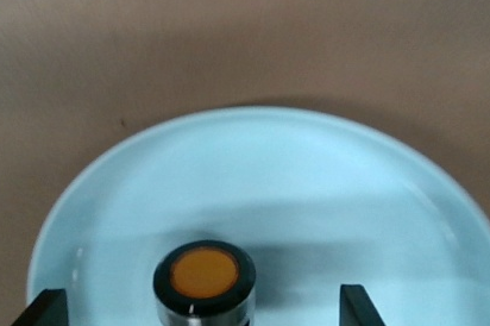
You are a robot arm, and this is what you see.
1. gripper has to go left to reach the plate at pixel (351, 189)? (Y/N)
N.
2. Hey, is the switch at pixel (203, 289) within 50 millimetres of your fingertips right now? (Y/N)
Y.
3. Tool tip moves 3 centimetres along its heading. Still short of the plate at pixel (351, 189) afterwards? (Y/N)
N.
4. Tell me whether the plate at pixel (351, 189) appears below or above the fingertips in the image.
Above.
